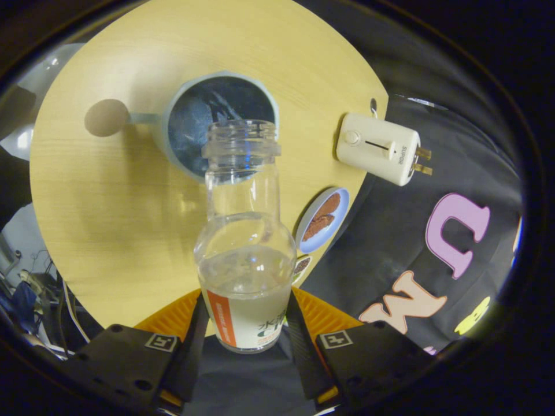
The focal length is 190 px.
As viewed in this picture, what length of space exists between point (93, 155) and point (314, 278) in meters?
0.939

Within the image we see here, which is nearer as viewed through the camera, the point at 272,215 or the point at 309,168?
the point at 272,215

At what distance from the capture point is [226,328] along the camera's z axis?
0.332ft

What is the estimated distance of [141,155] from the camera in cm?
16.0

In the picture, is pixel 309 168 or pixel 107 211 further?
pixel 309 168

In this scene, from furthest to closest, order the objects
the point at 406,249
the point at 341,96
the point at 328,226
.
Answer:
the point at 406,249, the point at 328,226, the point at 341,96

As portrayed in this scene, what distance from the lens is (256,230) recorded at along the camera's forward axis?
9.4cm

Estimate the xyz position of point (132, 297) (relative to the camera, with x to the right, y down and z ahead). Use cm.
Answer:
(-26.3, 19.3, 23.3)

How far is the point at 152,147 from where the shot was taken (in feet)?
0.539

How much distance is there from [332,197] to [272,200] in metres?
0.373

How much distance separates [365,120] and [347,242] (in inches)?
24.27

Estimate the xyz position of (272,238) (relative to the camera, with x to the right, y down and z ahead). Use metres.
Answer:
(-0.002, 0.018, 0.098)

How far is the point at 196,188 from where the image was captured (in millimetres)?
228

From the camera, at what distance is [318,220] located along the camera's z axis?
17.61 inches

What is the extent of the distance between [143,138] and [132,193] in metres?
0.074

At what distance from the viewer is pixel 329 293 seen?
77.9 cm

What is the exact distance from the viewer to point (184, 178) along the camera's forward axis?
0.689 ft

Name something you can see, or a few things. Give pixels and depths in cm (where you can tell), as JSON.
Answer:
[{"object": "uncapped clear bottle", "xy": [245, 242]}, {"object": "round wooden table", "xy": [106, 230], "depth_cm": 16.3}, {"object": "small blue dish", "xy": [323, 219], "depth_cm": 45.9}, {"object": "pale blue cup", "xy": [189, 122]}, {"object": "small round brown coaster", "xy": [106, 117]}, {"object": "white toaster", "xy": [378, 148], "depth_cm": 29.8}]
